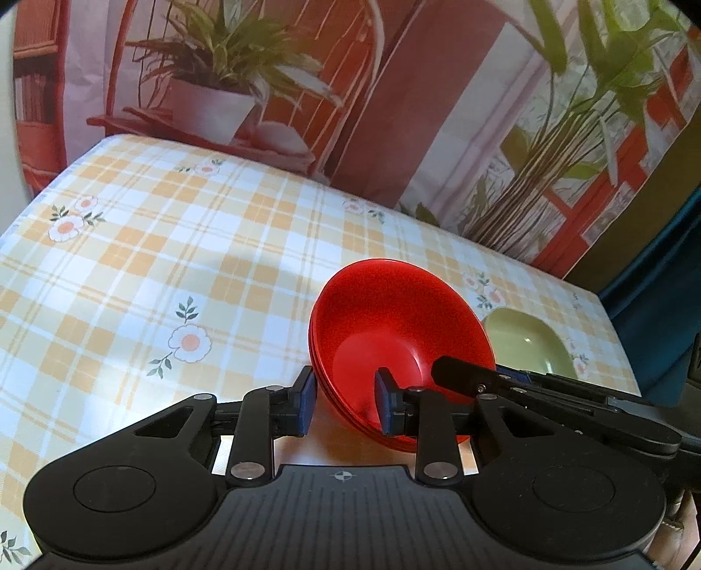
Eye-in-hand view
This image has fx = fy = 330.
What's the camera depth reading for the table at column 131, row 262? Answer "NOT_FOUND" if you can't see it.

Around 0.251 metres.

